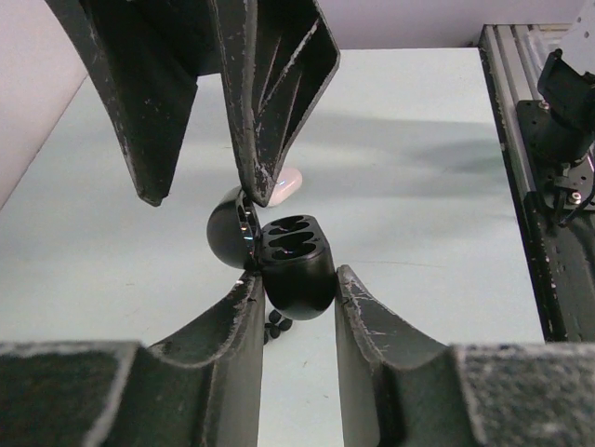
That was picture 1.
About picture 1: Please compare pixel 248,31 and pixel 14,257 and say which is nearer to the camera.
Pixel 248,31.
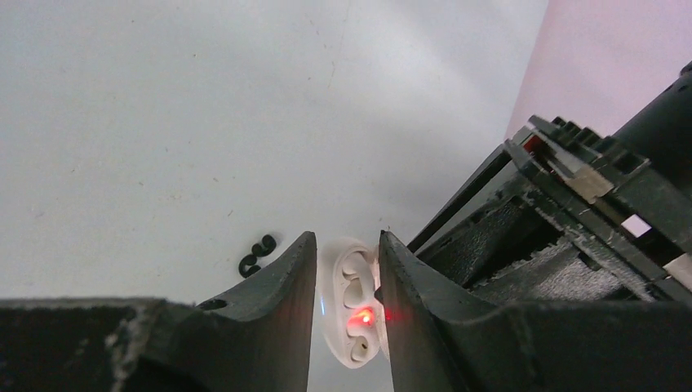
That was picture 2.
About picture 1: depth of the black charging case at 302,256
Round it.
Approx. 13 centimetres.
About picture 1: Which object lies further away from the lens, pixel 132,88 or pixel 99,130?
Pixel 99,130.
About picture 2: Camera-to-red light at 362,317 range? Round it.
Approx. 16 centimetres.
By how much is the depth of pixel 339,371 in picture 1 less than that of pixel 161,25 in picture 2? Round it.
15 centimetres.
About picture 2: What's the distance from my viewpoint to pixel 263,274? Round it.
Approx. 10 centimetres.
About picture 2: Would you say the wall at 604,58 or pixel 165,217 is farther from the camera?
The wall at 604,58.
